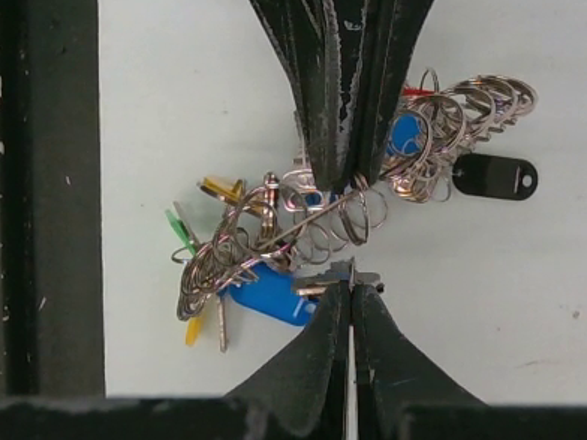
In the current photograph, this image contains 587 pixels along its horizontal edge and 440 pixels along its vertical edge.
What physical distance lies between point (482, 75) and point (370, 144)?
0.188 metres

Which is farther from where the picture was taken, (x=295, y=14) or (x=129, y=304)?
(x=129, y=304)

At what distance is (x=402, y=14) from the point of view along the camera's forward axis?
0.117 metres

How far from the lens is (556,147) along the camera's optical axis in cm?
30.6

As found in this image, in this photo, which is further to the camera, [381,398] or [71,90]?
[71,90]

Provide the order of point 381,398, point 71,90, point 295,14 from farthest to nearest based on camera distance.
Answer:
point 71,90, point 295,14, point 381,398

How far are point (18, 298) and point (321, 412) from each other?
0.258 m

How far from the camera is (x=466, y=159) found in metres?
0.296

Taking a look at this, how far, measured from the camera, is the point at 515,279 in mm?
310

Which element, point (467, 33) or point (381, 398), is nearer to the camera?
point (381, 398)

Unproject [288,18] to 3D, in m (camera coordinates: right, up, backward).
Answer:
(-0.001, 0.047, -0.137)

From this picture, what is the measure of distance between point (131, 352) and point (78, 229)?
2.55 inches

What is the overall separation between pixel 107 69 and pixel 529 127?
0.704ft

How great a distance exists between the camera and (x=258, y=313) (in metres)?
0.297

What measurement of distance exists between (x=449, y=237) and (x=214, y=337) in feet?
0.432

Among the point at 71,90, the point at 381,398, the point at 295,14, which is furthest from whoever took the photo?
the point at 71,90

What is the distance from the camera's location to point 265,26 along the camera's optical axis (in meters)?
0.153

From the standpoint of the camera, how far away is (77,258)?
29.4 cm

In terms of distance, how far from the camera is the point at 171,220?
0.288 meters

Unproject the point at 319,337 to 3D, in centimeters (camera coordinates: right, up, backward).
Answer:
(0.5, -2.1, -10.3)

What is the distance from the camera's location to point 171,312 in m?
0.294

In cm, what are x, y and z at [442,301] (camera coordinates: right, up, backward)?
(8.0, -4.4, -30.7)

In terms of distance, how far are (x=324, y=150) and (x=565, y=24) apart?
23.1 cm
